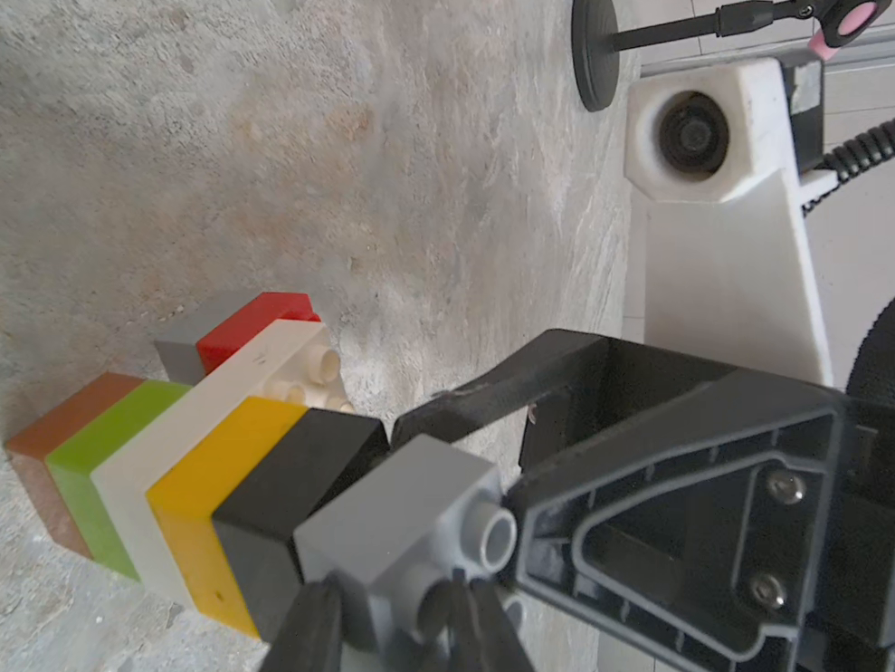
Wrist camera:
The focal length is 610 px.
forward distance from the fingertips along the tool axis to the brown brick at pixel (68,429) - 0.049m.
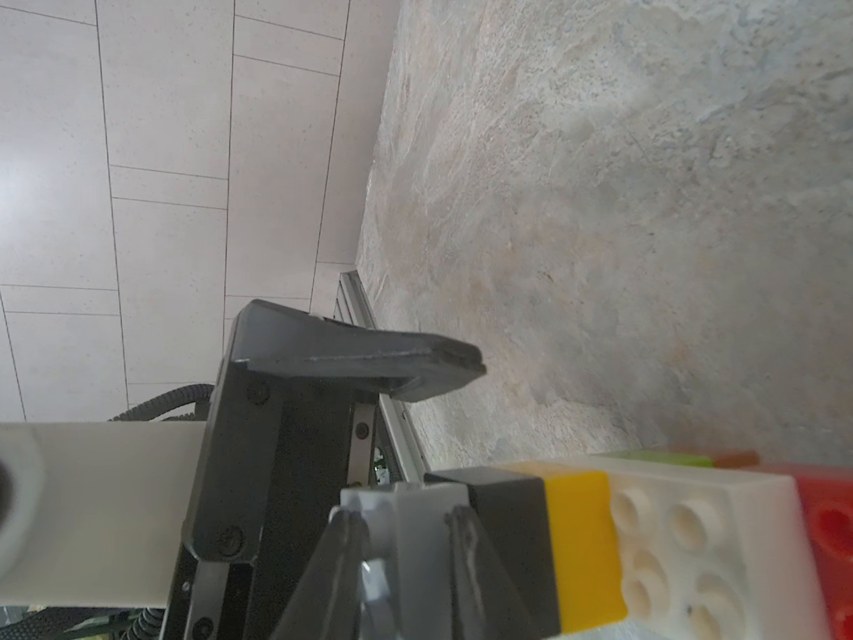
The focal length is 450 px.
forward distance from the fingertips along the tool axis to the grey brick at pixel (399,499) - 0.010m.
